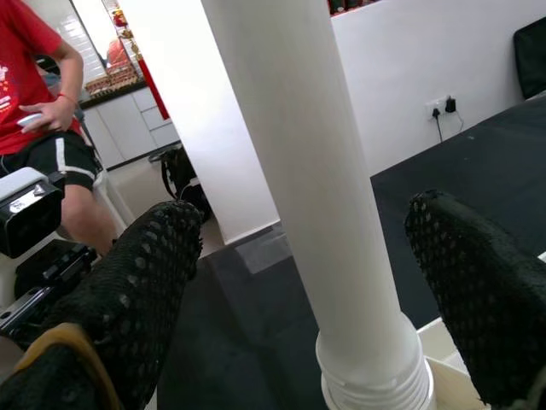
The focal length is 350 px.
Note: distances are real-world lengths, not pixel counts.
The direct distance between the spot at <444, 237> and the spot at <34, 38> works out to 137.4 cm.
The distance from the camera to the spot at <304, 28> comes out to 10.3 cm.
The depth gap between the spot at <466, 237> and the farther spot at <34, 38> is 100.9 cm.
